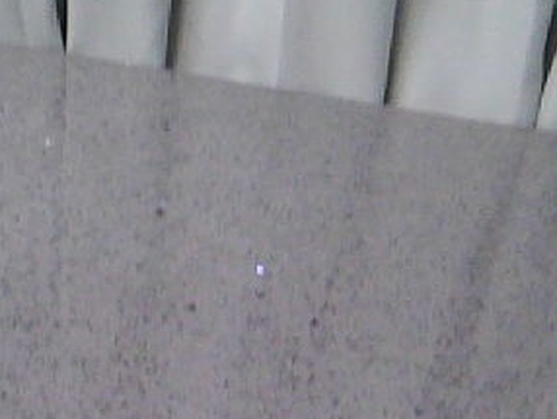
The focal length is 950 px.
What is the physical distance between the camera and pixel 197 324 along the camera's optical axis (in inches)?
17.86

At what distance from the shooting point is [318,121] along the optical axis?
26.72 inches

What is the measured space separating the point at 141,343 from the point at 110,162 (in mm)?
184

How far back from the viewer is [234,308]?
1.539 feet

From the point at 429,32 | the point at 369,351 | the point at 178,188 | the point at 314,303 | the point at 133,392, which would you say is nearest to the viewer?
the point at 133,392

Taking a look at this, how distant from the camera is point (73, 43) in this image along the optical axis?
2.392ft

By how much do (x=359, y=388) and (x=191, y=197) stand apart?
18.1 cm

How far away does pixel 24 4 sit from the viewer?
2.349 feet

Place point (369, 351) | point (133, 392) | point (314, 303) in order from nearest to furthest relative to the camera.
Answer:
point (133, 392)
point (369, 351)
point (314, 303)

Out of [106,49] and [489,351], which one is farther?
[106,49]

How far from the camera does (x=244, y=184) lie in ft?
1.923

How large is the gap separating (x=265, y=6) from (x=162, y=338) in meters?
0.343

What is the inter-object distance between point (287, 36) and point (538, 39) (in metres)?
0.174

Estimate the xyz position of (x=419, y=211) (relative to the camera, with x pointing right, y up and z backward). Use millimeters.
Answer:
(84, -1, -585)

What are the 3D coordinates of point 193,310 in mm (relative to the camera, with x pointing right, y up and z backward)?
(-41, -50, -463)

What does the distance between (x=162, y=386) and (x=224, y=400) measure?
2.8cm

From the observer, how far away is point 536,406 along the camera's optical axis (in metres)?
0.437

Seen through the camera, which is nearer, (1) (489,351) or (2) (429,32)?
(1) (489,351)

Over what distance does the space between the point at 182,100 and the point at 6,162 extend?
0.157 m

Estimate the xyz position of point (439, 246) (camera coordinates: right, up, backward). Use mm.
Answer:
(90, -21, -551)

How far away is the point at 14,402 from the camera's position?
387 mm

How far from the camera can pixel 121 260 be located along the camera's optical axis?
49.4 centimetres
